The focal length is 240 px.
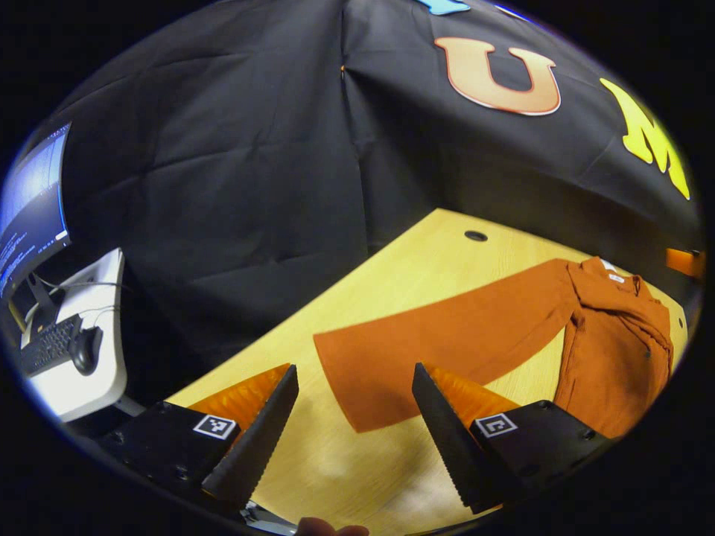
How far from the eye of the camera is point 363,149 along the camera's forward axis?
1.913 ft

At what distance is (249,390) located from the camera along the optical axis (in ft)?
0.34

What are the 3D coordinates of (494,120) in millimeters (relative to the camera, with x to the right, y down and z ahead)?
(306, -379, 368)

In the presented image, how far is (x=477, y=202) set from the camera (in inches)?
21.51

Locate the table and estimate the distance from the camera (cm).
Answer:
(420,260), 39.8 cm

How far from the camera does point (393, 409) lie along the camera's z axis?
6.90 inches

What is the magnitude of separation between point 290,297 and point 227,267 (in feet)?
0.69

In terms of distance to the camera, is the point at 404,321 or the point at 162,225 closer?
the point at 404,321

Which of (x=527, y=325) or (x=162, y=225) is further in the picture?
(x=162, y=225)

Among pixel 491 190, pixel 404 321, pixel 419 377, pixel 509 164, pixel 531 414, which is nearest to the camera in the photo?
pixel 531 414

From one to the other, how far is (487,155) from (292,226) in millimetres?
530

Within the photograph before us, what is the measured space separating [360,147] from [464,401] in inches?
26.21

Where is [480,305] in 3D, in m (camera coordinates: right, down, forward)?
(0.166, 0.057, 0.288)

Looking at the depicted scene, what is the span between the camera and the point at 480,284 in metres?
0.33

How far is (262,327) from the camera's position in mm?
676

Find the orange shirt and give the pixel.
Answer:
(610, 335)

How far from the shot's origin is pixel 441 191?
1.950 feet

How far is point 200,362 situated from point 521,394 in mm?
867

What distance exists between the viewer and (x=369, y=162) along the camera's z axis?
23.93 inches
